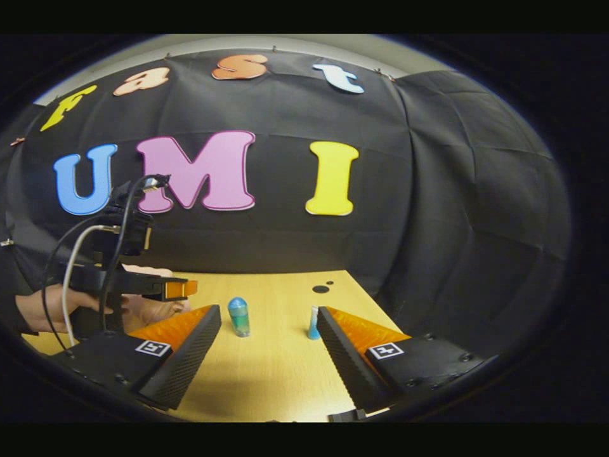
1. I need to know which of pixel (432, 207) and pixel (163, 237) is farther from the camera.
Farther: pixel (432, 207)
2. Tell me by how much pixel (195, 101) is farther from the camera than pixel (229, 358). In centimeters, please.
That's about 15.9 cm.
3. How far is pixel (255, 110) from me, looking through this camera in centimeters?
Depth: 53.7 cm.
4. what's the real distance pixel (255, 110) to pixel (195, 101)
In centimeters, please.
The distance is about 20.9 cm.
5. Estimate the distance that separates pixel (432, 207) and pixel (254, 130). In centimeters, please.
My estimate is 75.4 cm.
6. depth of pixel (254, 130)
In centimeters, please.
It's 54.9 cm away.
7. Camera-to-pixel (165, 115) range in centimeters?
Estimated at 44.8 cm.
